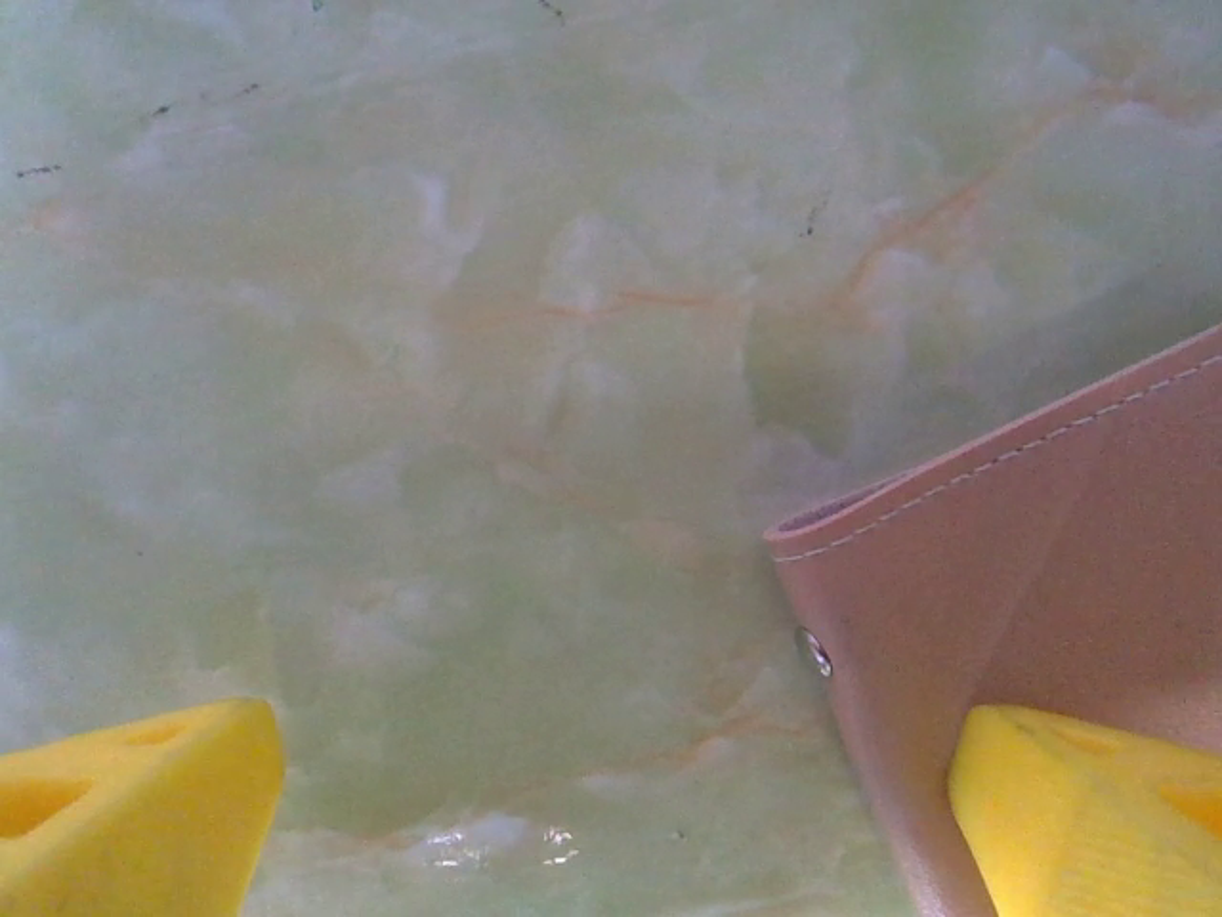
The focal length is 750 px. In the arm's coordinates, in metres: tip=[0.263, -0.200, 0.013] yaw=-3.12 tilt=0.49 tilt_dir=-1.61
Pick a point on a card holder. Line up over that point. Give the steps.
Card holder: at (1032, 574)
Spot straight below the gripper: (619, 686)
Offset right in the picture ≈ 0.048 m
Offset up in the picture ≈ 0.016 m
Picture right, in the arm's axes = (cos(yaw), sin(yaw)) = (cos(-3.12), sin(-3.12)) = (-1.000, -0.022)
Picture up, in the arm's axes = (-sin(yaw), cos(yaw)) = (0.022, -1.000)
Move = offset right × picture right + offset up × picture up = 0.048 × (-1.000, -0.022) + 0.016 × (0.022, -1.000) = (-0.048, -0.017) m
Target = tip + move = (0.263, -0.200) + (-0.048, -0.017) = (0.215, -0.217) m
Distance to move = √((-0.048)² + (-0.017)²) = 0.051 m
Lined up already (within 0.02 m)? 0.051 ≥ 0.02, so no
